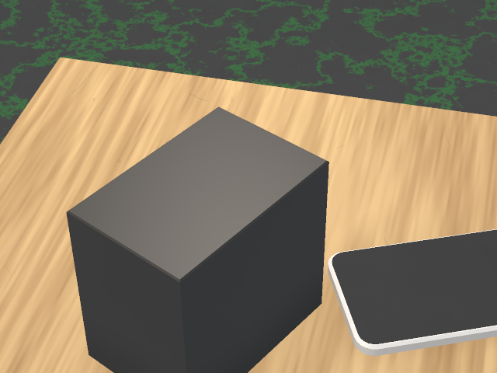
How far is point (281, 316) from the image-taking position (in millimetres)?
542

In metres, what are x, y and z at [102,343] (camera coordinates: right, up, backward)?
(-0.072, -0.077, -0.531)

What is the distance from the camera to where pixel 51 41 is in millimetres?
2067

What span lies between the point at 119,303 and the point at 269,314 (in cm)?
7.8

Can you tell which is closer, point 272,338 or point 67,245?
point 272,338

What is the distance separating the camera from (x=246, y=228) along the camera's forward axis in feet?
1.562

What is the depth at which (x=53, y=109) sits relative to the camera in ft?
2.339

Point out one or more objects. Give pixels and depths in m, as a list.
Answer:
- box (202, 251): 0.464 m

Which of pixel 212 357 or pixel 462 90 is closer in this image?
pixel 212 357

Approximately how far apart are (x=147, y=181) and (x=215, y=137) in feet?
0.150

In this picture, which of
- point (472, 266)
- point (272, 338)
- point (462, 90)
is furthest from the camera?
point (462, 90)

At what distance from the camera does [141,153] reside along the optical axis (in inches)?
26.61

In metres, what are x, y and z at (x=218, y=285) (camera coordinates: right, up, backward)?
(-0.013, -0.044, -0.478)

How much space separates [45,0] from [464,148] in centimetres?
164.4

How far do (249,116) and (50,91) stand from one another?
0.139 metres

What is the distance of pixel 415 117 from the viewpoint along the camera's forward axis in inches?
27.66

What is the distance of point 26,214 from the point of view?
63.2 cm

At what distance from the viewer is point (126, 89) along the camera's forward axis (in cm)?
72.9
